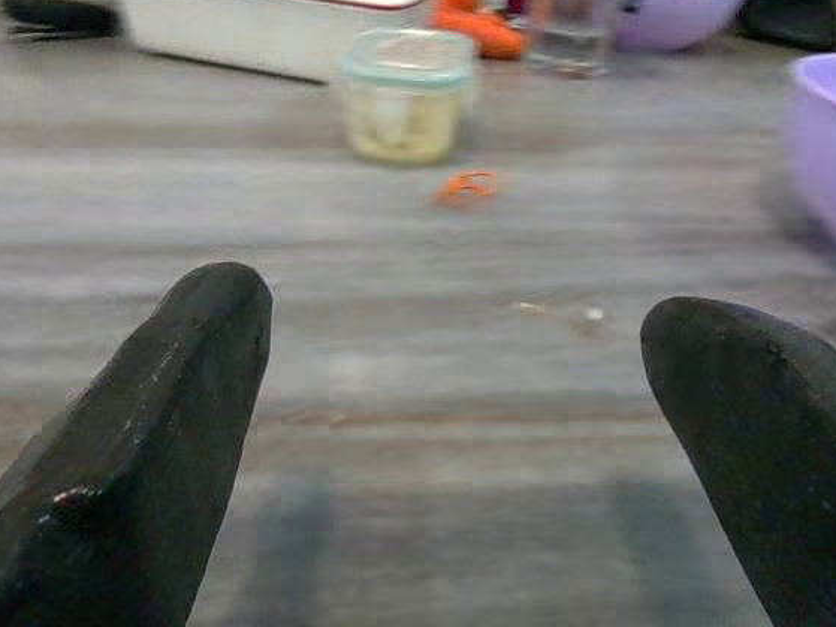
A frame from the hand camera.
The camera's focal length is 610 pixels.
<question>Does the small lidded tub measure wider than 1.1 inches across?</question>
<answer>Yep.</answer>
